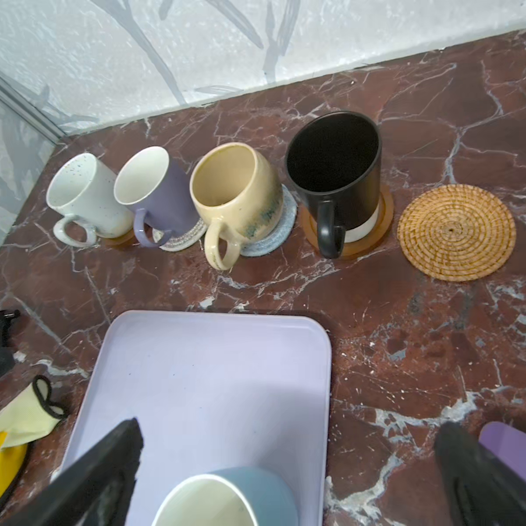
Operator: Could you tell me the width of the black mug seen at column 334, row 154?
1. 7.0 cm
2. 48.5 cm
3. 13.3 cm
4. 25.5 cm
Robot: 1. 7.0 cm
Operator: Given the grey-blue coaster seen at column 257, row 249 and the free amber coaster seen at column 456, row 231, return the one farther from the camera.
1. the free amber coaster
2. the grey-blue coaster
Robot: 2. the grey-blue coaster
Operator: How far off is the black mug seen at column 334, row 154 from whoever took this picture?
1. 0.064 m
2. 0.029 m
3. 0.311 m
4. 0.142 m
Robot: 3. 0.311 m
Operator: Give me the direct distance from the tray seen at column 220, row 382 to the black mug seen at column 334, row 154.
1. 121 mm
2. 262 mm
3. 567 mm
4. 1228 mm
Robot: 2. 262 mm
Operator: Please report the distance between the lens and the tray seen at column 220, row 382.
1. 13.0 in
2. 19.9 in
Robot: 1. 13.0 in
